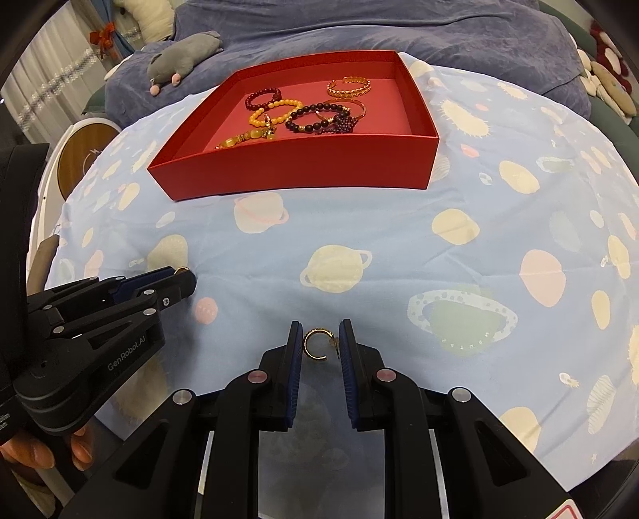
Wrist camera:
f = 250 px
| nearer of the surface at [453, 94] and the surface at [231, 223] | The surface at [231, 223]. |
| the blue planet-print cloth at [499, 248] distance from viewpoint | 13.9cm. |
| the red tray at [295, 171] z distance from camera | 17.2cm. |
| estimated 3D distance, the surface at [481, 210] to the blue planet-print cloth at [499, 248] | 3.3cm. |
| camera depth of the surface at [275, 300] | 15.1cm. |
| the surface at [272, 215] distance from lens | 18.1cm. |
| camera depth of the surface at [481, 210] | 15.4cm. |
